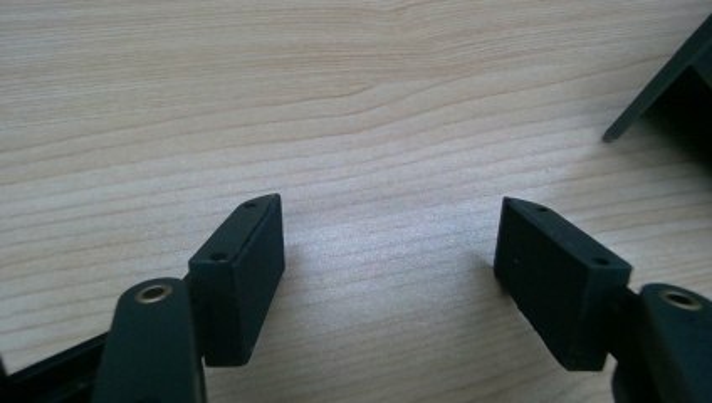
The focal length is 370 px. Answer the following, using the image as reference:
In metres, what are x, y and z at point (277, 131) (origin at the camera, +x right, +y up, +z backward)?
(-0.029, 0.026, -0.133)

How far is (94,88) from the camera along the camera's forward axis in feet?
0.467

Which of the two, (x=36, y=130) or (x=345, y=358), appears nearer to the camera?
(x=345, y=358)

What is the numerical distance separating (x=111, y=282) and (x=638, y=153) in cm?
17.8

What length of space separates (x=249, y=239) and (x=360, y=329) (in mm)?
43

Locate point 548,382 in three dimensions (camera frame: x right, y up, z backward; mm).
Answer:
(50, -47, -94)

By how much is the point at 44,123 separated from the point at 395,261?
13.7cm

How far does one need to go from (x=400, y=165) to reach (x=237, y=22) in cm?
10.4

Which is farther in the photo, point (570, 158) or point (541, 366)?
point (570, 158)

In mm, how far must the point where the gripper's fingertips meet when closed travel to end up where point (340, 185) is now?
22

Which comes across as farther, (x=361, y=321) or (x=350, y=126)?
(x=350, y=126)

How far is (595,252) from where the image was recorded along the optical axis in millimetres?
63

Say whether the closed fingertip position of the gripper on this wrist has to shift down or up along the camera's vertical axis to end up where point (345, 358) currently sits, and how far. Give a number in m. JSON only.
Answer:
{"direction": "down", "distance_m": 0.034}

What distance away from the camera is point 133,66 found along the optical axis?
0.488 feet

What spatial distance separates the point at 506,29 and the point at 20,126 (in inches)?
7.84

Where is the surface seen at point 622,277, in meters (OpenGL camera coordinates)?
(0.044, -0.012, -0.059)

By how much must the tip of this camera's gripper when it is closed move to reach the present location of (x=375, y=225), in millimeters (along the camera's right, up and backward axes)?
(-4, 0, -2)

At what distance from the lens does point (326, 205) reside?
4.67 inches

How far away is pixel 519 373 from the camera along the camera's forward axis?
95 mm

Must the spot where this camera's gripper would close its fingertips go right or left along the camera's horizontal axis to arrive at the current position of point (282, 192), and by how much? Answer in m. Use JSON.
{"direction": "left", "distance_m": 0.034}

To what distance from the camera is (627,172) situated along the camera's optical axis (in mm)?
125

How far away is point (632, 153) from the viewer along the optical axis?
129 millimetres

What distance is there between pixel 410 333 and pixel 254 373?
43 millimetres

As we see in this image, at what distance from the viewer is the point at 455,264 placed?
10.9 centimetres

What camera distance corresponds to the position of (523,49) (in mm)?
157
